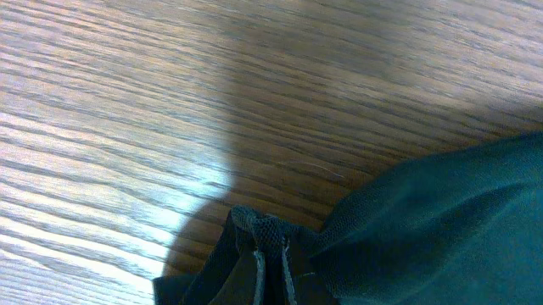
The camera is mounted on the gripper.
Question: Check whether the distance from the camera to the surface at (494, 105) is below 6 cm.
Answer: no

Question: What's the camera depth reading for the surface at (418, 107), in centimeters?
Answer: 13.8 cm

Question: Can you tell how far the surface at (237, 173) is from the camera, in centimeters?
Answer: 14.3 cm

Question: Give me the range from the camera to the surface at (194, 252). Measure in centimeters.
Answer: 15.0 cm

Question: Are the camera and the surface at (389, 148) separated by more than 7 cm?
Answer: yes

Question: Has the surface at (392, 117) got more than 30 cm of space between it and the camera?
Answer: no

